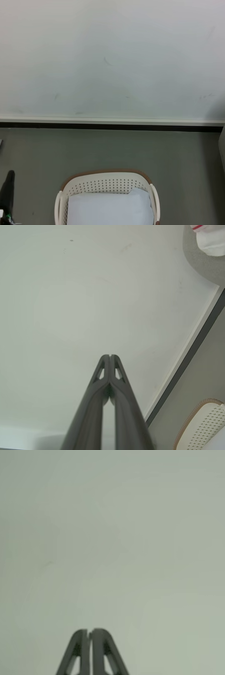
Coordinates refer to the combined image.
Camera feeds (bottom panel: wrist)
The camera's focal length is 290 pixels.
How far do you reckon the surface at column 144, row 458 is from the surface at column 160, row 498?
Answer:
Roughly 0.075 metres.
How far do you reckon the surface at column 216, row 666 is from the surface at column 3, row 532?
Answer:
Roughly 0.583 metres.
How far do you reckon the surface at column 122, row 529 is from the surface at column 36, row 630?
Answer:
Roughly 0.301 metres.
